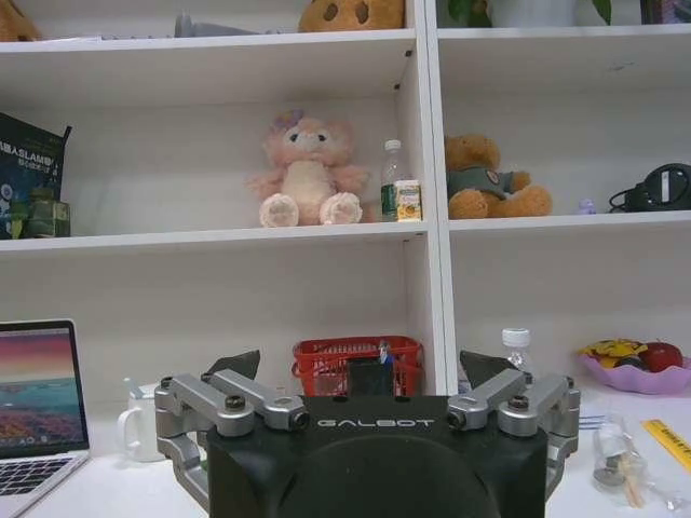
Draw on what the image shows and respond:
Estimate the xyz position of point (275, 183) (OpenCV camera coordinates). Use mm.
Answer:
(-129, -156, 847)

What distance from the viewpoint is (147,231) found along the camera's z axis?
95.7cm

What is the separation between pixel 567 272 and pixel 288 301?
25.71 inches

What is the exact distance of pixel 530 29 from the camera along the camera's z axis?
75.8 centimetres

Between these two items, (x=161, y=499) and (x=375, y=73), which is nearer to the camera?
(x=161, y=499)

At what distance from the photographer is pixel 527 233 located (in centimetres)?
87.0

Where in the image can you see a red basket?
(326, 349)

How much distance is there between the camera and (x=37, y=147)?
884mm

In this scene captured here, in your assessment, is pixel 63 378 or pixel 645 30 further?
pixel 645 30

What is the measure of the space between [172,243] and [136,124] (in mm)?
403

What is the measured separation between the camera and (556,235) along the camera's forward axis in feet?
3.179

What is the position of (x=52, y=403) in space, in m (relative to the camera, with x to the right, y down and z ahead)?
(-0.421, 0.207, 0.612)

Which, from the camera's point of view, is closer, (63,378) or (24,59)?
(63,378)

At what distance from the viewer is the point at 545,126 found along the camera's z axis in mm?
995

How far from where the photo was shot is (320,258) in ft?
3.163

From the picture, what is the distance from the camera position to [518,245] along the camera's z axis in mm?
985

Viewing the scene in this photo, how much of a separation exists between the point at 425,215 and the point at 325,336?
1.232 ft

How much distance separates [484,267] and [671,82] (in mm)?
607
